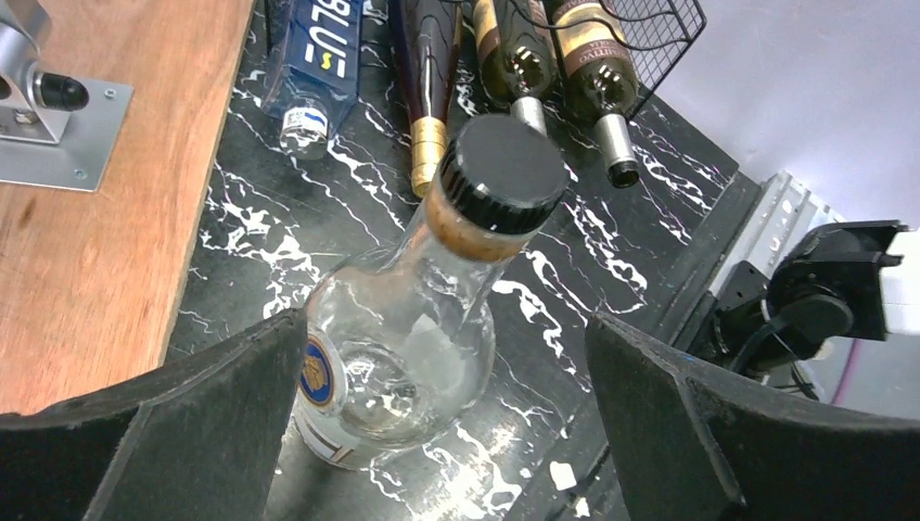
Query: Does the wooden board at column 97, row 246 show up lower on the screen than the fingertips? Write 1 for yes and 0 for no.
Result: 0
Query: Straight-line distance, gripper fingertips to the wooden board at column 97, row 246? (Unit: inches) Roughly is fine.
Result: About 11in
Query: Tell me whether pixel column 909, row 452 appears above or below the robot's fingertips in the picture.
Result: Below
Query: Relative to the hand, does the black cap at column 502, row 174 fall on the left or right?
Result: Right
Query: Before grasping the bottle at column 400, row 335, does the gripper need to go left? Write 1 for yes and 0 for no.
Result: 1
